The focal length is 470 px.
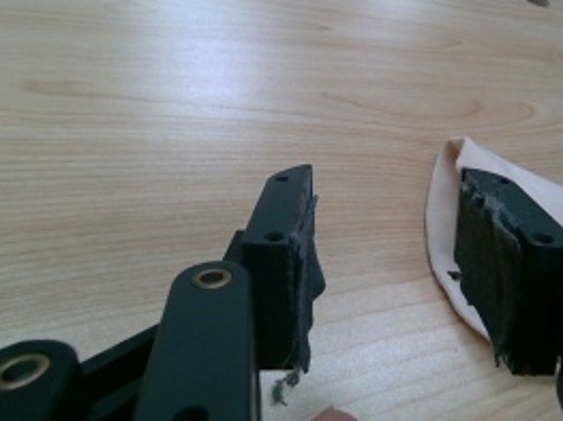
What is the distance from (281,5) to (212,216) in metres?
0.15

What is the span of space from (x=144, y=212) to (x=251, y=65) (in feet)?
0.31

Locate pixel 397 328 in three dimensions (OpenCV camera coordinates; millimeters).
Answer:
(37, 38, 147)

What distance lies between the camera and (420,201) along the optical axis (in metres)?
0.19

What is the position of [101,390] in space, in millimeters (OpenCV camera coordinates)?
(-26, 26, 72)

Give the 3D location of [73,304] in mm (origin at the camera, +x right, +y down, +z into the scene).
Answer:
(-53, 24, 129)

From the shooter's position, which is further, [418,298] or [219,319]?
[418,298]

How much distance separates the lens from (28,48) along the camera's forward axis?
183mm

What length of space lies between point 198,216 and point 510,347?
0.11 meters

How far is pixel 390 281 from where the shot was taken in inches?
6.22

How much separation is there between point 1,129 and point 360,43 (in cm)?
17.5

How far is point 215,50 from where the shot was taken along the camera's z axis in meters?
0.21

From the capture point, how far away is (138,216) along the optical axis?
0.493ft

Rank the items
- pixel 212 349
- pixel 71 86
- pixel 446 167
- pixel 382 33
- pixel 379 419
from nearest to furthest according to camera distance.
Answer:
pixel 212 349, pixel 379 419, pixel 71 86, pixel 446 167, pixel 382 33

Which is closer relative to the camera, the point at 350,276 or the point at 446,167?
the point at 350,276

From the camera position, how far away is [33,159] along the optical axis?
0.15 meters

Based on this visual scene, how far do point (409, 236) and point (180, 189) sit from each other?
85 millimetres

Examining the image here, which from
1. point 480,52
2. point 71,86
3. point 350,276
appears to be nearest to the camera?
point 350,276

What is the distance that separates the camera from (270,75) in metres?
0.21

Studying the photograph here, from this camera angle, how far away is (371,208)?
177mm

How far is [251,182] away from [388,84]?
4.23 inches

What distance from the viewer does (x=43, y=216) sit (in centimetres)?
14.2

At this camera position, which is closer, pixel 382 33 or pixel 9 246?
pixel 9 246
